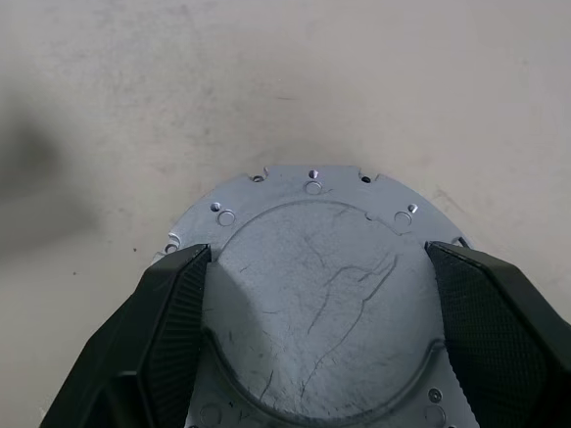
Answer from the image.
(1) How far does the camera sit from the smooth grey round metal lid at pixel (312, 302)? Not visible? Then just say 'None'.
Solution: about 9.1 cm
